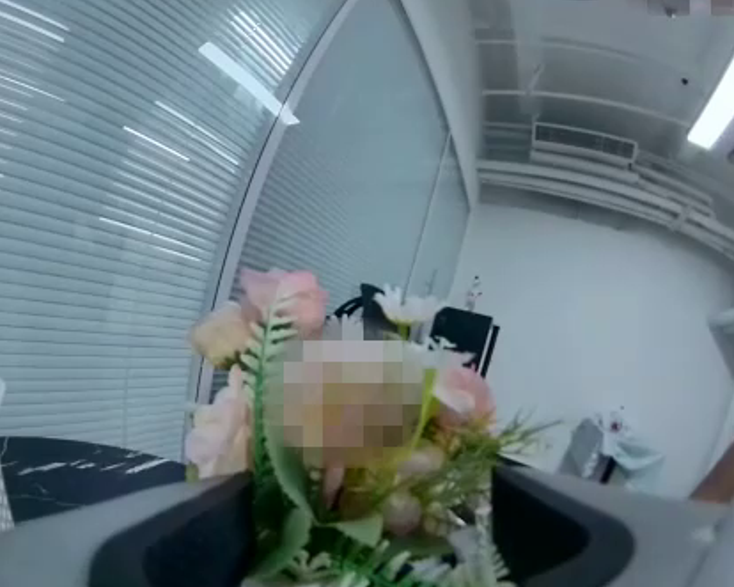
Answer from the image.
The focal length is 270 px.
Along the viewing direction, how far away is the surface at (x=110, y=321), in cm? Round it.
37 cm

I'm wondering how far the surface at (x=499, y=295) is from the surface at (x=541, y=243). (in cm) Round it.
67 cm

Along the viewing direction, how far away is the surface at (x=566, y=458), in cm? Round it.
175 cm

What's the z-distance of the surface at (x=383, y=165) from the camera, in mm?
1047 mm

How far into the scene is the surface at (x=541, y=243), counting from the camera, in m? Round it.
2.32 m

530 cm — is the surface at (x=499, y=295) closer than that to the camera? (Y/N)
Y

